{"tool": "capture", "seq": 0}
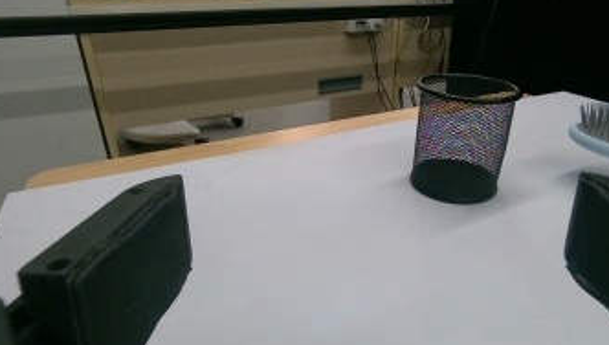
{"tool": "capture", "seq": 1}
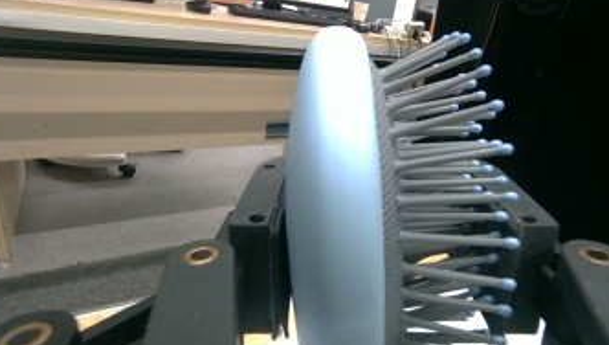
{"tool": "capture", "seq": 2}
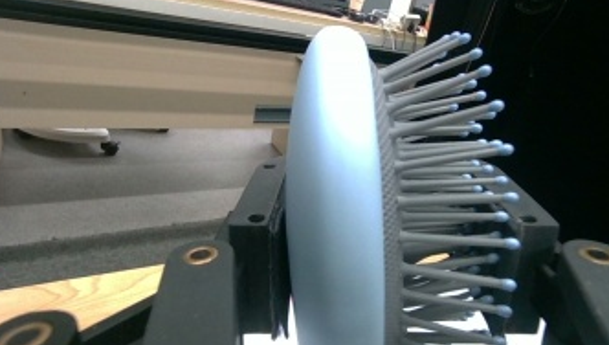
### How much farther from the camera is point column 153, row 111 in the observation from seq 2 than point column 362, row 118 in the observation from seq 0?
64.1 cm

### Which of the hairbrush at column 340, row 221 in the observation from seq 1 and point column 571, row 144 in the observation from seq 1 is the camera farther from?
point column 571, row 144 in the observation from seq 1

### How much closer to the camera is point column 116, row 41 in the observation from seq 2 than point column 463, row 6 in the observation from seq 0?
25.6 cm

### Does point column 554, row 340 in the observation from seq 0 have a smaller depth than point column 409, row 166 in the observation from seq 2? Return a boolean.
false

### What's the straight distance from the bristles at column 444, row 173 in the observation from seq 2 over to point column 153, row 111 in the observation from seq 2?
approximately 128.5 cm

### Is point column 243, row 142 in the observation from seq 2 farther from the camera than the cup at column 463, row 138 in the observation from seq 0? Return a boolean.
true

